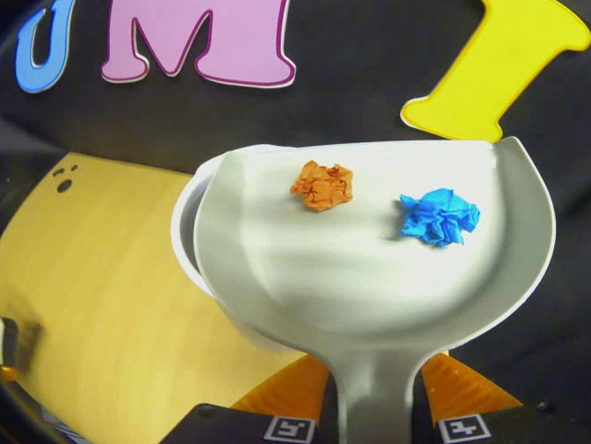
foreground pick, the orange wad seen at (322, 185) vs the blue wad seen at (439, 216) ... The blue wad
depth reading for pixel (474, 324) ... 100 mm
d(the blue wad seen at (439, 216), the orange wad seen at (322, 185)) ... 72 mm
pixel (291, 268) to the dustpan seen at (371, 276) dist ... 46 mm
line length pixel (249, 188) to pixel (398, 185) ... 97 mm
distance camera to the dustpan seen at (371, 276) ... 147 mm
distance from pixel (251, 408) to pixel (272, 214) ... 127 mm
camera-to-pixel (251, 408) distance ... 81 mm
